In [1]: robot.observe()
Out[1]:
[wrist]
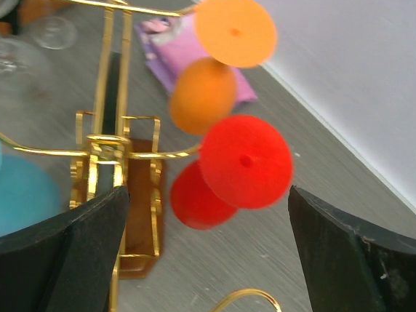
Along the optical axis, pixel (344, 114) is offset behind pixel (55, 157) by 0.16 m.
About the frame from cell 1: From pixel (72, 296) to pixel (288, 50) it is 0.60 m.
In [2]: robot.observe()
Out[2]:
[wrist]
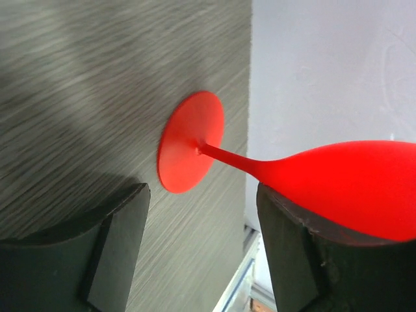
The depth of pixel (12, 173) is 0.08 m.
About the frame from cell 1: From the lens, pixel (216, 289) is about 0.44 m away.
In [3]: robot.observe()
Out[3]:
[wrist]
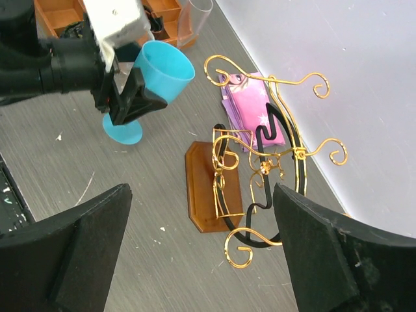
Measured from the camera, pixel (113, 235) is 0.12 m away.
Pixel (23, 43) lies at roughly 0.21 m from the camera.
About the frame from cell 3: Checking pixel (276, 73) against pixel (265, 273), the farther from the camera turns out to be pixel (276, 73).
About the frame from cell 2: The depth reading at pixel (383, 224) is 0.10 m.
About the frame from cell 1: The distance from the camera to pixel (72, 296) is 0.09 m.
